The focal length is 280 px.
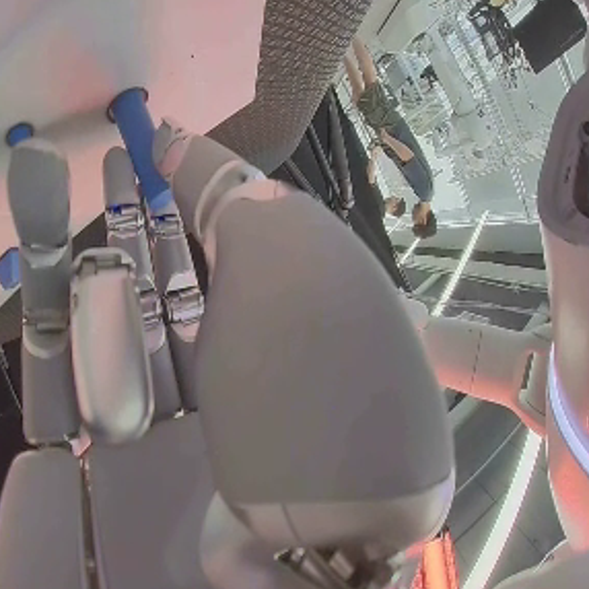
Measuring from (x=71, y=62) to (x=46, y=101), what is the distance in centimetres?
1.6

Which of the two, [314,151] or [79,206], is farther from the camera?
[314,151]

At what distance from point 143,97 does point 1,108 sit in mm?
61

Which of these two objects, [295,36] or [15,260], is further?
[295,36]

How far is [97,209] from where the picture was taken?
0.567ft

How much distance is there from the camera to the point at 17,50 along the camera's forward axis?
3.8 centimetres

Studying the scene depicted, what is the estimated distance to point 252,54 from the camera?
146 mm

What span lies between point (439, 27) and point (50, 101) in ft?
11.22

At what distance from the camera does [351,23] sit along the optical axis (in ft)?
0.59

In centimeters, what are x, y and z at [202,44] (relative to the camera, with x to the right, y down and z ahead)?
(-4.1, -9.7, 10.6)

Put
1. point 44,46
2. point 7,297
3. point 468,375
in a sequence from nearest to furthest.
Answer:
1. point 44,46
2. point 7,297
3. point 468,375

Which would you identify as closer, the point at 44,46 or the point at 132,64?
the point at 44,46

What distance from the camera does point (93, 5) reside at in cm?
4.9

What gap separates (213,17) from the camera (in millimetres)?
95

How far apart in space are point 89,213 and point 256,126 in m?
0.18

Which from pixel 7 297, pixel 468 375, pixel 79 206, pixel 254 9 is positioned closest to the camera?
pixel 254 9

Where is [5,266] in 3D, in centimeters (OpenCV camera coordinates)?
(-17.5, -0.7, 10.9)

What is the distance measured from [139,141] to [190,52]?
0.05 meters

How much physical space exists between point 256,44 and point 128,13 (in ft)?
0.32

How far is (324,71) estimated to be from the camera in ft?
0.80

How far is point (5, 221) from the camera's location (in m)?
0.09

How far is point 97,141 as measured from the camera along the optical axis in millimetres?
105

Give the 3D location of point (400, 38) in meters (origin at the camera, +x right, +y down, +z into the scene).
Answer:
(1.156, -1.925, 2.195)
